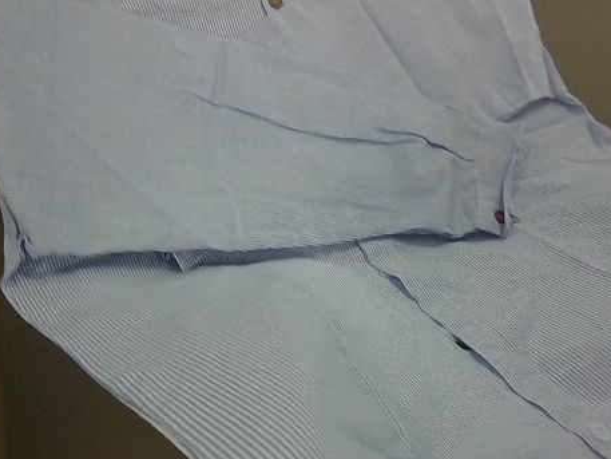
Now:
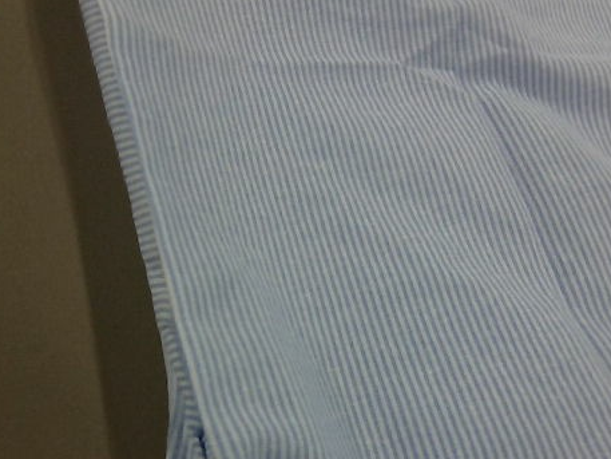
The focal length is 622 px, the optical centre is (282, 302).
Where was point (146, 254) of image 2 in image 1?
out of view
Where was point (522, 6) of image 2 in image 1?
[180, 28]
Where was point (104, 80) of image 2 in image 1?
out of view
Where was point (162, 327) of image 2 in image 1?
[0, 198]
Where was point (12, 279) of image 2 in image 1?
out of view
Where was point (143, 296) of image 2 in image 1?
out of view
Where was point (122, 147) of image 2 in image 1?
out of view
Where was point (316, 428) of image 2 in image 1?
[66, 236]
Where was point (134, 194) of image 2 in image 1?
out of view
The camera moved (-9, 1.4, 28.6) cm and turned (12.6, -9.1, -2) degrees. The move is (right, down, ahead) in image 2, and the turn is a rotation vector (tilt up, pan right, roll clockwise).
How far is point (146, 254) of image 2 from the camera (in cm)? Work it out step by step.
In image 1: out of view, so can't triangulate
Depth by eye ≈ 17.9 cm
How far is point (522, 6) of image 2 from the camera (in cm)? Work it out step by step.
In image 1: (180, 28)
Lens distortion: small
Corrected for the turn = (180, 28) rotated by (-12.6, 9.1, 2) degrees = (290, 180)
Shift in x = 290 - 522 = -232 px
Pixels from centre = 290 - 282 = 8 px
Depth = (focal length * move right - pixels from centre * move ahead) / shift = (622 * (-9) - 8 * 28.6) / (-232) = (-5598 - 228.8) / (-232) = -5826.8 / (-232) = 25.1 cm
